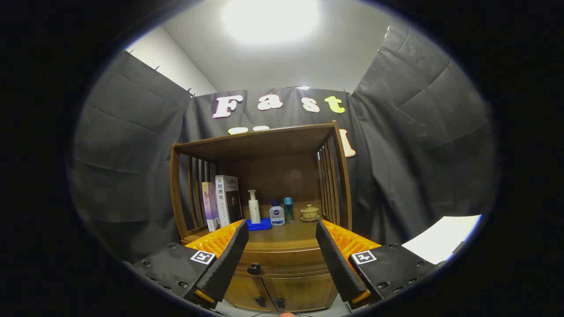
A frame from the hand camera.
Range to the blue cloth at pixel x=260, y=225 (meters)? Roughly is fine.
0.52 meters.
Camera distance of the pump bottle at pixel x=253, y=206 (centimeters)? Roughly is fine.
Looks like 59 centimeters.
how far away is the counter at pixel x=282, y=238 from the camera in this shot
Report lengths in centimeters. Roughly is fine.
43 centimeters.
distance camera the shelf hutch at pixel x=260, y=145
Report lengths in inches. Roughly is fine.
Looks like 20 inches.
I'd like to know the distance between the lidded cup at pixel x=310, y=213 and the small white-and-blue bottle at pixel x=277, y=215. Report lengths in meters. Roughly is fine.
They're about 0.14 meters apart.
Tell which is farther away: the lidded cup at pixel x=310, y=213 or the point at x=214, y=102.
the point at x=214, y=102
